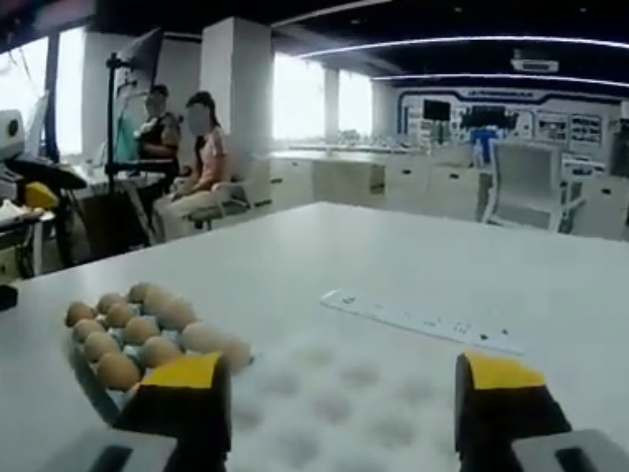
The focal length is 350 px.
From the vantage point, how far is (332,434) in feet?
0.741

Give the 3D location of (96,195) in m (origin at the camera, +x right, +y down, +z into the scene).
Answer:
(-1.404, -0.214, 1.902)

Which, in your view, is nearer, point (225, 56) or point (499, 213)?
point (499, 213)

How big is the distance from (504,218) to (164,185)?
2.211 meters

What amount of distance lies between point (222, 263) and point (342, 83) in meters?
5.868

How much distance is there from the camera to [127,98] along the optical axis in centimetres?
157.9

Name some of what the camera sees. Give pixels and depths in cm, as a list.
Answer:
- white dimpled tray (339,424): 23.6 cm
- white power strip (413,320): 43.5 cm

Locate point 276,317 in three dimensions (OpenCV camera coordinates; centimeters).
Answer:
(-5.2, 11.1, 45.8)

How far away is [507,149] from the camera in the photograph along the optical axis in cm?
160.7

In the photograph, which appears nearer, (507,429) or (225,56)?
(507,429)

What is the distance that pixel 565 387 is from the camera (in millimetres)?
263

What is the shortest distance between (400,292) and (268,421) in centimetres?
32.8

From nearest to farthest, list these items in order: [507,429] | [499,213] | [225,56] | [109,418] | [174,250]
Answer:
[507,429] → [109,418] → [174,250] → [499,213] → [225,56]

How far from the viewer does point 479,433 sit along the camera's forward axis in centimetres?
6.6

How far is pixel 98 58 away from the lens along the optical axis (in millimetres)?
3410

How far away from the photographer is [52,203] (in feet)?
1.017

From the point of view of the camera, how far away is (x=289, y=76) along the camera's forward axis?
17.757ft

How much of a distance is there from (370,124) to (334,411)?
20.904 feet
